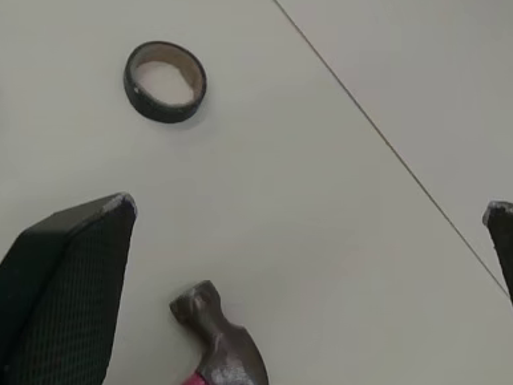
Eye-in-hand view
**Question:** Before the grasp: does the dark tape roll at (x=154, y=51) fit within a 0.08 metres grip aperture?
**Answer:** yes

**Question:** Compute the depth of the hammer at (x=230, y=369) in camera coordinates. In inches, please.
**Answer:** about 8.1 inches

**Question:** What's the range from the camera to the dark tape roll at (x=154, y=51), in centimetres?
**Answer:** about 26.6 centimetres

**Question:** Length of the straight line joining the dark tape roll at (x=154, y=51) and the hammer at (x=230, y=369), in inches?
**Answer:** about 6.3 inches

